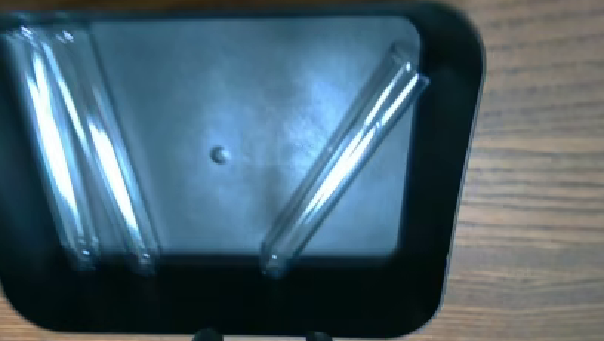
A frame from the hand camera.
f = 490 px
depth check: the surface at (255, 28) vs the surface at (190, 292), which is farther The surface at (190, 292)
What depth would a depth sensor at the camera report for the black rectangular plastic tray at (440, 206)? About 18.9 centimeters
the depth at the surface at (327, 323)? About 20.6 centimeters
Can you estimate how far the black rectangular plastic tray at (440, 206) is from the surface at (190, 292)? About 11.9 centimeters
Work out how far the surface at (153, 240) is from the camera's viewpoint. About 22.5 centimeters
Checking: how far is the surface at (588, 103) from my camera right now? About 20.5 centimeters
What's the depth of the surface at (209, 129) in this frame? About 20.4 centimeters
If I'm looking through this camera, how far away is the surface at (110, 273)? About 22.6 centimeters
